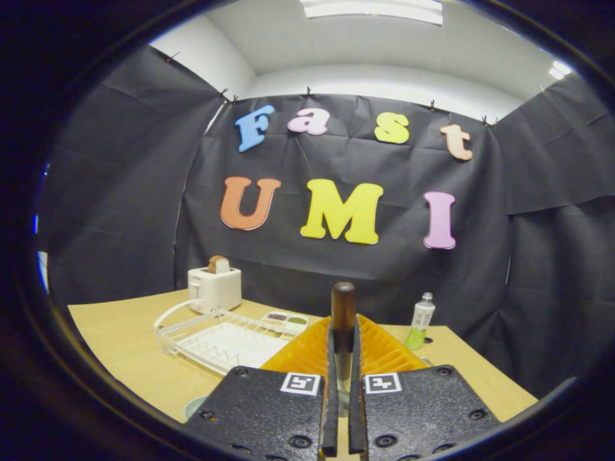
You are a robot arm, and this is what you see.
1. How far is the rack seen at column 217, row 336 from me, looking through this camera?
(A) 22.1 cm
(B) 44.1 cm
B
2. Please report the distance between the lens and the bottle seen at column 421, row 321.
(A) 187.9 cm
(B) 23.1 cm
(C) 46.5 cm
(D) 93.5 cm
C
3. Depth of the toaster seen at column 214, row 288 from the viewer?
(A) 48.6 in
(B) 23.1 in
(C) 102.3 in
B
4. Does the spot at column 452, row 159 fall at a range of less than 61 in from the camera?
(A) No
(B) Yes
B
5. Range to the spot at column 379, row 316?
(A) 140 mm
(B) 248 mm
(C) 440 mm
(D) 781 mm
D
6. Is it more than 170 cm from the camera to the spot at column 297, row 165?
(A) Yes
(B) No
B
